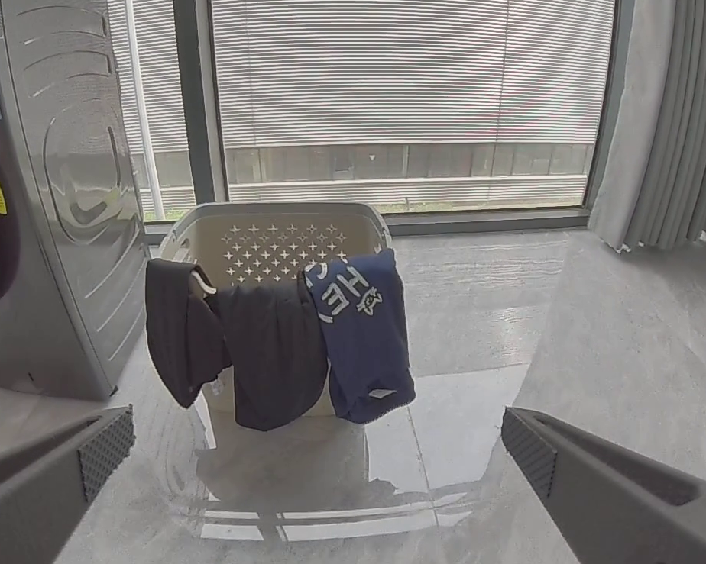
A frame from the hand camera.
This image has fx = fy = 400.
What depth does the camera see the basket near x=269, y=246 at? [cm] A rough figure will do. 82cm
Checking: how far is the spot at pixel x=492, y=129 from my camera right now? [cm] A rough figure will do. 132cm
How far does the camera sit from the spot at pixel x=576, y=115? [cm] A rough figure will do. 133cm
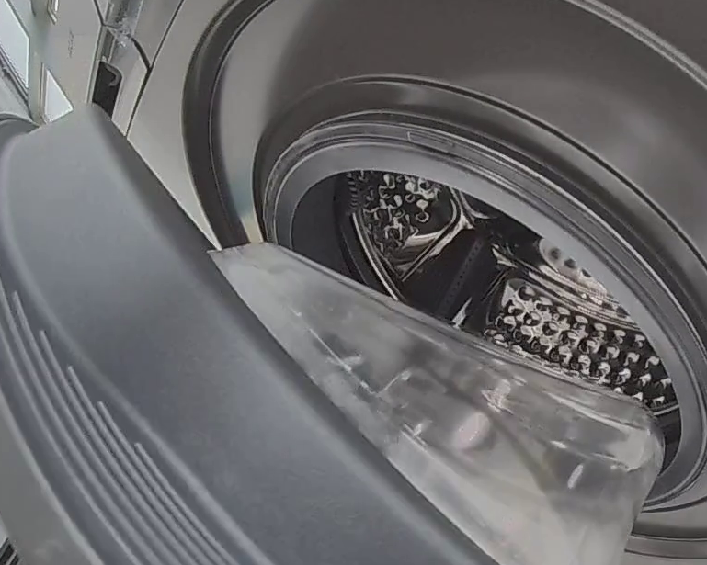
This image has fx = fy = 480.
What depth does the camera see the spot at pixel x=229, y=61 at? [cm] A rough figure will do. 23cm
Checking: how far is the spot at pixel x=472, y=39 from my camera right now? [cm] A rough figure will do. 14cm
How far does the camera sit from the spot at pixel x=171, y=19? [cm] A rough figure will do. 23cm
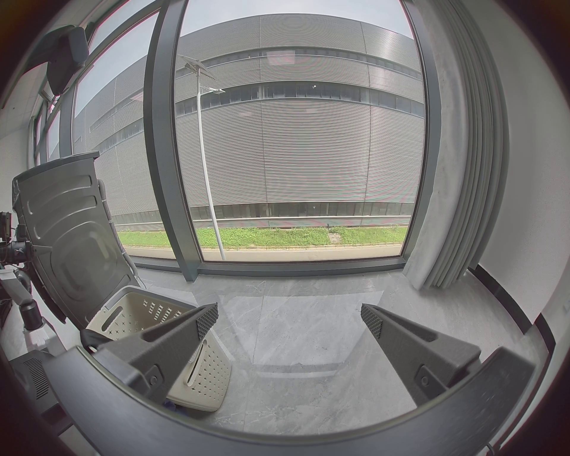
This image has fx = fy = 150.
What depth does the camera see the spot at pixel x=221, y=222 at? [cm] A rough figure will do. 88cm
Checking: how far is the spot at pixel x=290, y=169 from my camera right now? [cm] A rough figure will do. 75cm
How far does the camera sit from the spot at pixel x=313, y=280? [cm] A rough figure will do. 90cm
